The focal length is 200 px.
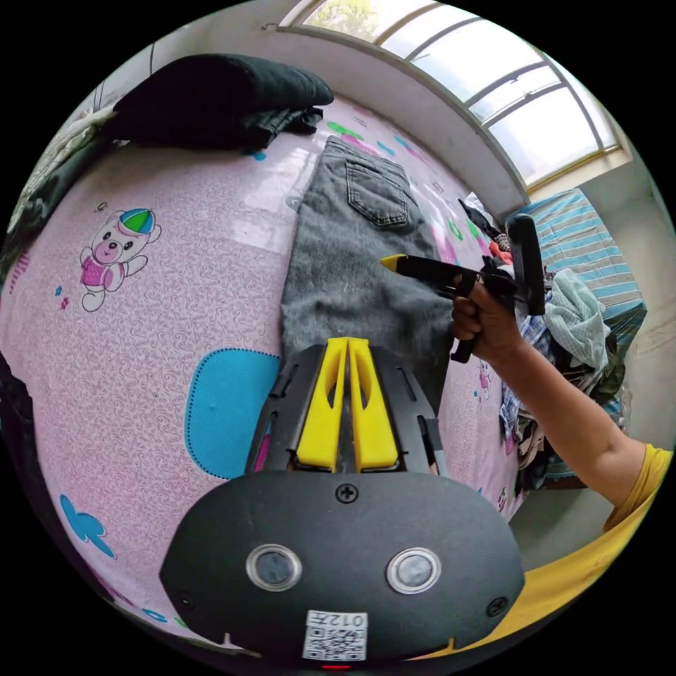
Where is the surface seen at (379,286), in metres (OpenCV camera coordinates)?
(0.053, -0.077, 0.258)

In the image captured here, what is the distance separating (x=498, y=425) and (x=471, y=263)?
1.665 feet

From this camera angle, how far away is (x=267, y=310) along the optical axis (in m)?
0.193

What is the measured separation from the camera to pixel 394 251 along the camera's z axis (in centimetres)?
29.1

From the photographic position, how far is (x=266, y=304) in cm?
19.3

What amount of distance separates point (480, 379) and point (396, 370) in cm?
43.2

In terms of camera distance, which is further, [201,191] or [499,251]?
[499,251]

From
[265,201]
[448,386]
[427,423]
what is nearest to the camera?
[427,423]

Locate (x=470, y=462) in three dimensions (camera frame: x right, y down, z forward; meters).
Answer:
(0.280, 0.255, 0.321)

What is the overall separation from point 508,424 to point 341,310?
22.85 inches

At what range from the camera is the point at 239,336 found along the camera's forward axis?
0.173 metres

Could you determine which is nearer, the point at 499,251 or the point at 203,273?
the point at 203,273

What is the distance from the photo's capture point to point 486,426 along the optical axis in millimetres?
378

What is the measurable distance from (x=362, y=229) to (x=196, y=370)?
0.285 meters

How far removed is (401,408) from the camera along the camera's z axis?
0.077 m

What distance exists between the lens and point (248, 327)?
180 mm

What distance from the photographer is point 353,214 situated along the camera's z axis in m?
0.269

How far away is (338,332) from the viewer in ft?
0.730

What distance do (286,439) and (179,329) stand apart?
0.158 metres

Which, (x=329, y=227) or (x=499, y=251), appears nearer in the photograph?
(x=329, y=227)

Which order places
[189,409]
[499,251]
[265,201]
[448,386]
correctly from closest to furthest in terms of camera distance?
[189,409] < [265,201] < [448,386] < [499,251]

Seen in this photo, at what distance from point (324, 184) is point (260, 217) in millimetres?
132

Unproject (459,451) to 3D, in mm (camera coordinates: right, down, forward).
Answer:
(229, 206, 305)
